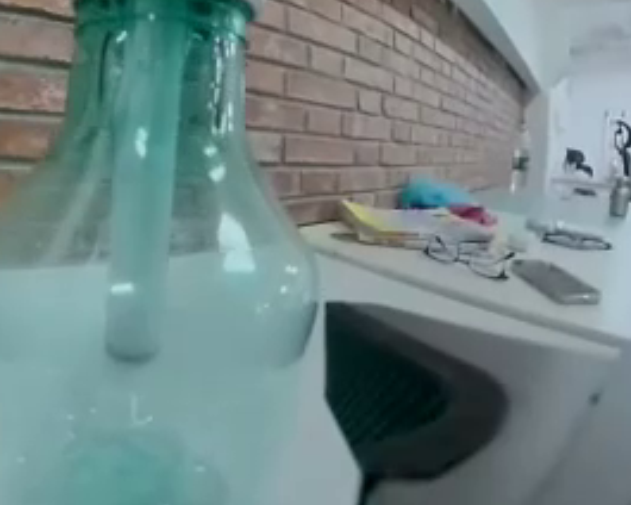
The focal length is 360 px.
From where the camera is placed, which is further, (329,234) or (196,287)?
(329,234)

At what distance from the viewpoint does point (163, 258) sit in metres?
0.063

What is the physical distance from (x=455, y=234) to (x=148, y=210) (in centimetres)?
71.1

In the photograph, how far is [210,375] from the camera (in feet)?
0.238

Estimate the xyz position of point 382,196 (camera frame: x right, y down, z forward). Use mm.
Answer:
(172, -137, 980)

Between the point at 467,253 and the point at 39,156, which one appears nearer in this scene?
the point at 39,156

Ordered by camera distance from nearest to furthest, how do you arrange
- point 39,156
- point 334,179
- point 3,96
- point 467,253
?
point 3,96, point 39,156, point 467,253, point 334,179

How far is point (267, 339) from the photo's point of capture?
8.4 cm

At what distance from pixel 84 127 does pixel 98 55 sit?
16 mm

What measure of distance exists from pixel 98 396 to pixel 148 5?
8.5 centimetres

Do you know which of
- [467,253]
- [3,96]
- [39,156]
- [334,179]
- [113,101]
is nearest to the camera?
[113,101]

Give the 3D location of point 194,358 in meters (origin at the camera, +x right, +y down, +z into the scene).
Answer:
(-0.022, 0.021, 0.070)

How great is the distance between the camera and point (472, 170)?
1.681 m

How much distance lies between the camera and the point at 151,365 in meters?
0.065

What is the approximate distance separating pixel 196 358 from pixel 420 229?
2.184ft

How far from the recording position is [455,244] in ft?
2.230

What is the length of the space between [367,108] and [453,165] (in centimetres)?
71.8

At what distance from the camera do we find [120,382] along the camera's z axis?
63 mm

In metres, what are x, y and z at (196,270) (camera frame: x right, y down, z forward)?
(-0.022, 0.004, 0.067)

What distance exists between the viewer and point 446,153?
4.404 ft

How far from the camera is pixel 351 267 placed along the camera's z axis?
56.7 centimetres

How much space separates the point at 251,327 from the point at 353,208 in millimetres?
715

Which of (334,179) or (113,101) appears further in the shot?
(334,179)
